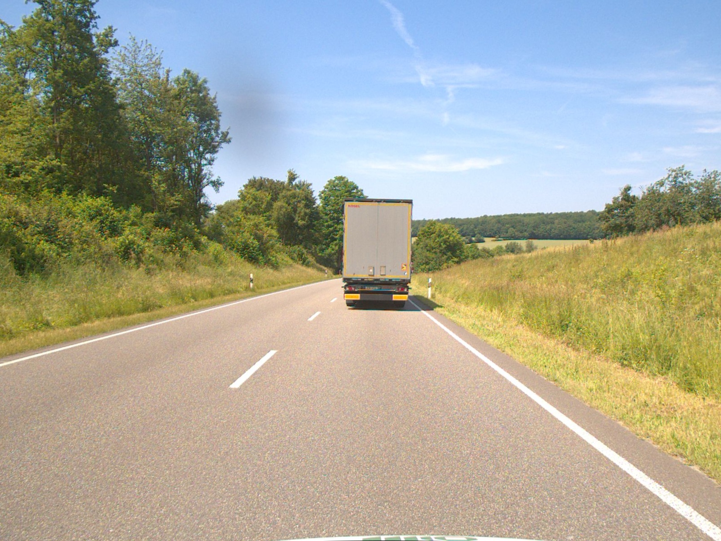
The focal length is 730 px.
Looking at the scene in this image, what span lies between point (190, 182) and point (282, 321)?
2265 inches

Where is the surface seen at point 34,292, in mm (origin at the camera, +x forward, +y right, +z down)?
(21938, -9678, 626)

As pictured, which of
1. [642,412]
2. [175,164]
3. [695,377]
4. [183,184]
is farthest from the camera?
[175,164]

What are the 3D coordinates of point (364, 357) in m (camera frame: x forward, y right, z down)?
(12.51, 0.06, 1.43)

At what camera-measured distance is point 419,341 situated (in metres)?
15.5

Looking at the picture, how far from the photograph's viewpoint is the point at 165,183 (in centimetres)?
6175

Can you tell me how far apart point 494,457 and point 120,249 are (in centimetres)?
3247

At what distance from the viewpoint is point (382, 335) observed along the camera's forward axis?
16.9m

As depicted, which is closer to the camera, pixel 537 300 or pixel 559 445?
pixel 559 445

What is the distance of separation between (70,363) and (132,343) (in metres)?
3.09

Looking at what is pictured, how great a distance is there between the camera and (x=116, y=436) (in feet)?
21.7

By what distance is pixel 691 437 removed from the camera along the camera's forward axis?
6.35 metres

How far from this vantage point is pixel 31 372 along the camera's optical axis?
34.3 feet

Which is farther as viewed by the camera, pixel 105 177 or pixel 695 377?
pixel 105 177

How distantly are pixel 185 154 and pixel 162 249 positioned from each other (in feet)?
91.0

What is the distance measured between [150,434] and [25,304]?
1590 cm

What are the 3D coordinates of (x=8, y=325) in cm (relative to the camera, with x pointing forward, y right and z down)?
(1598, -762, 113)

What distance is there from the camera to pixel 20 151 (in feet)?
139

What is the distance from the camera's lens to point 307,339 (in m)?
15.6

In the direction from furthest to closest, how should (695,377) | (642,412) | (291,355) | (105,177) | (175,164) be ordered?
(175,164)
(105,177)
(291,355)
(695,377)
(642,412)

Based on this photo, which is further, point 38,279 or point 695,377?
point 38,279

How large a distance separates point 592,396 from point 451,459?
3.31 m

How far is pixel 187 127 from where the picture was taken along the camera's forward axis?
210 ft
